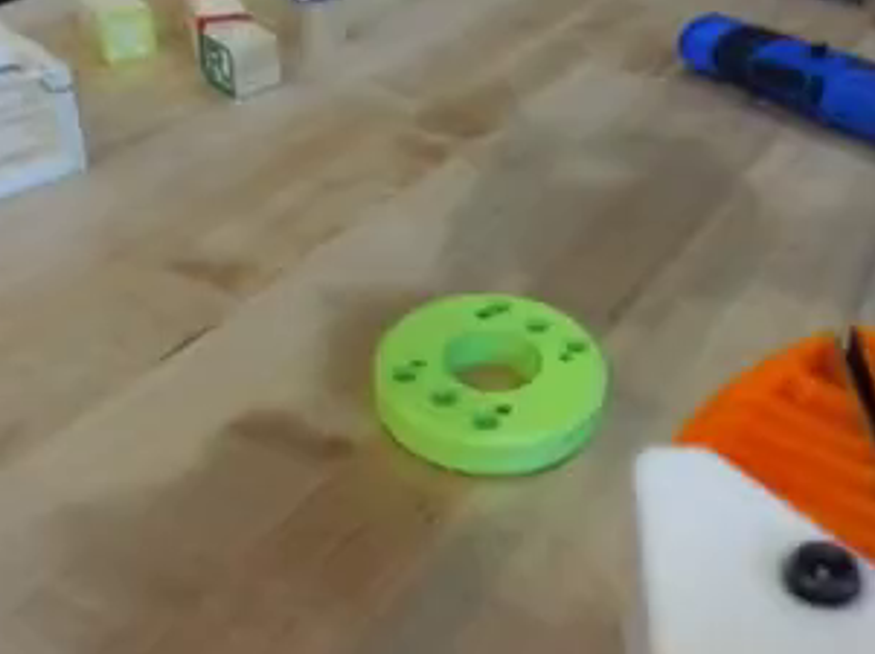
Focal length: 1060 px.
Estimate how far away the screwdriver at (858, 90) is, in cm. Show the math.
Actual span ≈ 4.1 cm
Edges: (845, 131), (868, 62)
Span in the image = √((868 − 845)² + (131 − 62)²) = 73 px
Depth = focal length × actual span ÷ span in the image = 1060 × 4.1 ÷ 73 = 59.5 cm
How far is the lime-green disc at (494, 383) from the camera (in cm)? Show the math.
Actual span ≈ 8.5 cm
Edges: (376, 383), (606, 383)
Span in the image = 606 − 376 = 230 px
Depth = focal length × actual span ÷ span in the image = 1060 × 8.5 ÷ 230 = 39.2 cm
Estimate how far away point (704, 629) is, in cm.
10.3
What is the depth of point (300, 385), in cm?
40.8
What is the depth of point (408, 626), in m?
0.327
